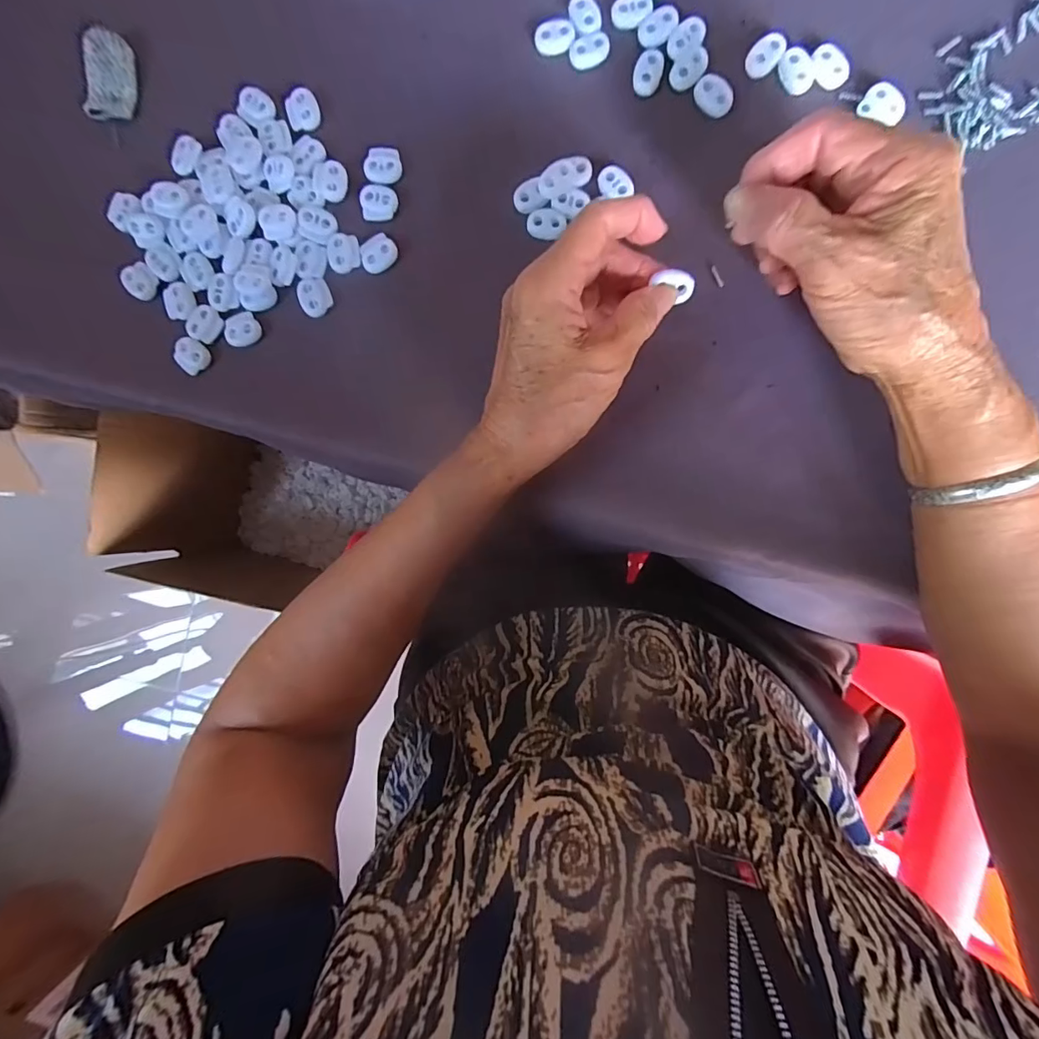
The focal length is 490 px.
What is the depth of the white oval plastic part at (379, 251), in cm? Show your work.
Edge pixels: (379, 233), (379, 274)
True span ≈ 2.5 cm
Span in pixels = 274 - 233 = 41 px
Distance = focal length × true span / span in pixels = 490 × 2.5 / 41 = 29.9 cm
